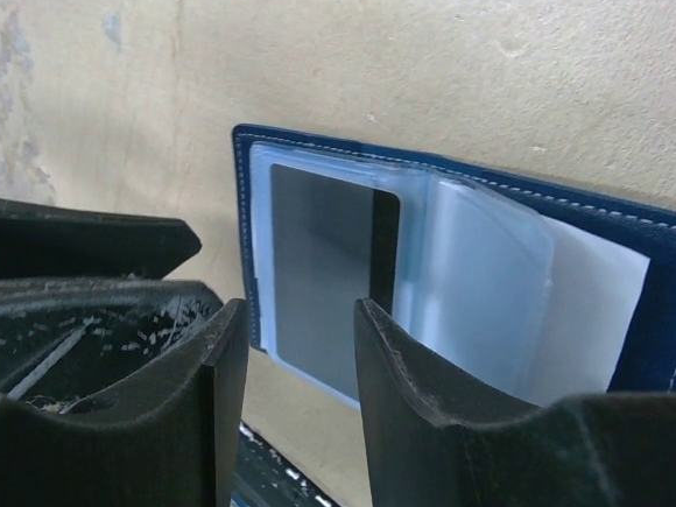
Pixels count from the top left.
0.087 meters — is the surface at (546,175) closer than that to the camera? no
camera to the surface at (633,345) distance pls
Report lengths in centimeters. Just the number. 12
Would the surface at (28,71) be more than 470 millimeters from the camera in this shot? no
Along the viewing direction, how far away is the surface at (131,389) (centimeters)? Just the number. 8
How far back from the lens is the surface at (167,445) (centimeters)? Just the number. 6
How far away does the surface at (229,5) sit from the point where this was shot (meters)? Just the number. 0.18
